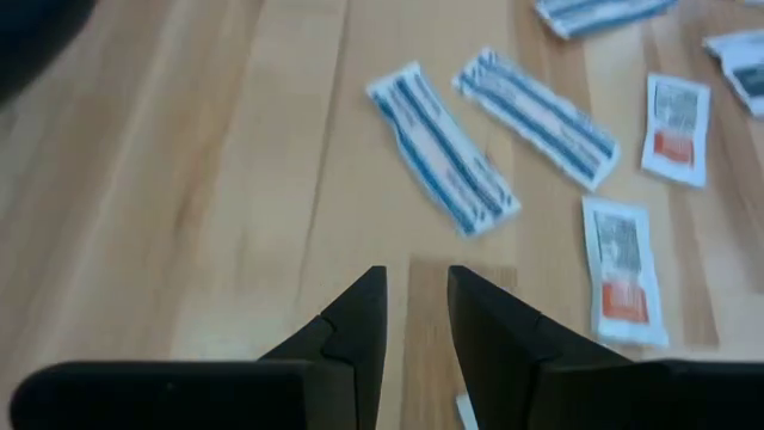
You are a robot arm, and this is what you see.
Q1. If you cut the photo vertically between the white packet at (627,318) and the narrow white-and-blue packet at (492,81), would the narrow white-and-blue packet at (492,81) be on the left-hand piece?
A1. Yes

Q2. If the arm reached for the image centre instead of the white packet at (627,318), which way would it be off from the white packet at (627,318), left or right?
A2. Left

